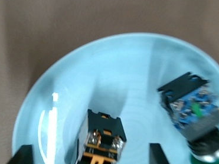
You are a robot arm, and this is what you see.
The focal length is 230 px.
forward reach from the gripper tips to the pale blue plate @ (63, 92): 21 mm
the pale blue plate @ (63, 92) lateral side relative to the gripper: Left
